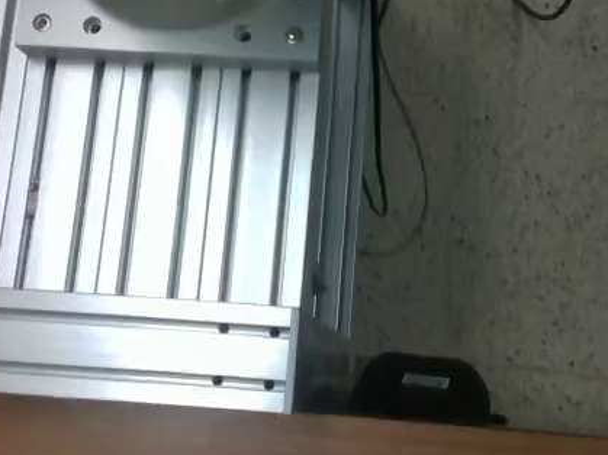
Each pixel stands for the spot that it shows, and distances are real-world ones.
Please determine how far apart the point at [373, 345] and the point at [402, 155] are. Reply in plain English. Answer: They're about 0.9 ft apart.
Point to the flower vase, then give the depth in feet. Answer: The camera can't see the flower vase from here.
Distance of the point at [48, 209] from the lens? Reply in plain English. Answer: That's 1.7 ft.
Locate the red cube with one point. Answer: I don't see a red cube.
